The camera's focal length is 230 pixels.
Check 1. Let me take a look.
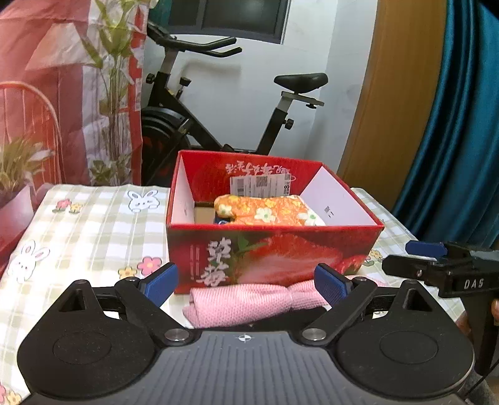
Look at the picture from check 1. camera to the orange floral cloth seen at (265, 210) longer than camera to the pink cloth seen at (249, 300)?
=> Yep
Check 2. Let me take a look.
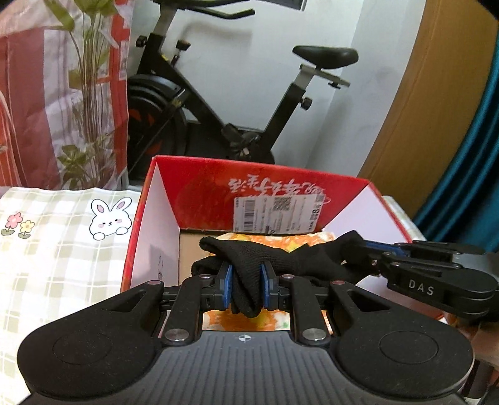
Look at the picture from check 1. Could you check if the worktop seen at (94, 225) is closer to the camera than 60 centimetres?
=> Yep
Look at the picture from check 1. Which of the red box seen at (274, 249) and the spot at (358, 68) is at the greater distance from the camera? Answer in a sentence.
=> That's the spot at (358, 68).
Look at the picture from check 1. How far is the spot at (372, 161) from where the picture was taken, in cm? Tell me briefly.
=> Close to 77.3 centimetres.
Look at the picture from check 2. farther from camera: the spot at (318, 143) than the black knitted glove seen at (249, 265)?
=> Yep
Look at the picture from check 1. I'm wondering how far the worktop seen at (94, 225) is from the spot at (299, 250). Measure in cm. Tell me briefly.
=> Best guess: 37.8 centimetres.
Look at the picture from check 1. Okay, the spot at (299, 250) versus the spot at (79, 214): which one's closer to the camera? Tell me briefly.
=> the spot at (299, 250)
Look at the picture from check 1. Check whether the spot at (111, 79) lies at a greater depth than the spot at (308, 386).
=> Yep
